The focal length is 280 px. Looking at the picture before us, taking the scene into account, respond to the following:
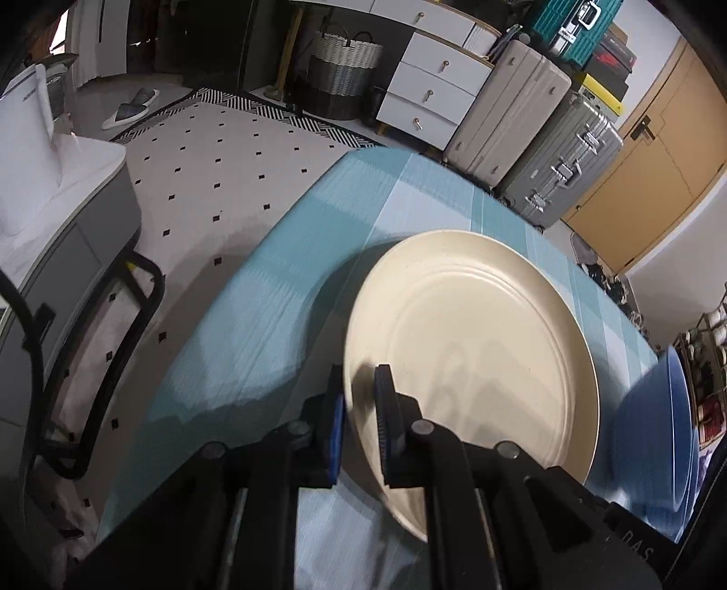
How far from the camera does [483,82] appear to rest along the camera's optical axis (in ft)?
2.520

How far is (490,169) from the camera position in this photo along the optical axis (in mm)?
1059

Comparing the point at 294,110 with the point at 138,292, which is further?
the point at 294,110

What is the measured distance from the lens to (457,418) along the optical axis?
13.2 cm

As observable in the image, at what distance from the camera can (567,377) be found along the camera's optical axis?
0.165m

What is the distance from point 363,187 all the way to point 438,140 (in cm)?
111.5

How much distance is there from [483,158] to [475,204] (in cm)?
103.6

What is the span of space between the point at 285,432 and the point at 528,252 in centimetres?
27.0

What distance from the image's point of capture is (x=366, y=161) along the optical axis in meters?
0.225

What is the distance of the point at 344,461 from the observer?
109mm

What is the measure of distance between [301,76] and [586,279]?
1469 millimetres

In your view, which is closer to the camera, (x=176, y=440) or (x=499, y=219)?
(x=176, y=440)

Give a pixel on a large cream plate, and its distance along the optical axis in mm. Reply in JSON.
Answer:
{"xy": [477, 345], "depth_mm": 158}

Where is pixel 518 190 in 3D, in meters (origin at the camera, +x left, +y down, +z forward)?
(-0.726, -0.510, 1.065)

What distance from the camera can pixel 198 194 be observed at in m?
0.684

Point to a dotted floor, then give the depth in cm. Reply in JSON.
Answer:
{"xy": [196, 173], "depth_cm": 72.3}

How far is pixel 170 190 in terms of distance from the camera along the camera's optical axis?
66.0 cm

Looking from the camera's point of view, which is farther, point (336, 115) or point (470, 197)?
point (336, 115)

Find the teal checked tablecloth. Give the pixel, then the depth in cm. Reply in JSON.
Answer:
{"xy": [282, 309], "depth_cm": 13.7}

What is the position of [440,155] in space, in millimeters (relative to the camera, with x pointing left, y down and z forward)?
(-368, -674, 1134)

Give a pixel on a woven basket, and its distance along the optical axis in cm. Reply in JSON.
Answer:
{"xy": [346, 68], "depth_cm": 90.4}
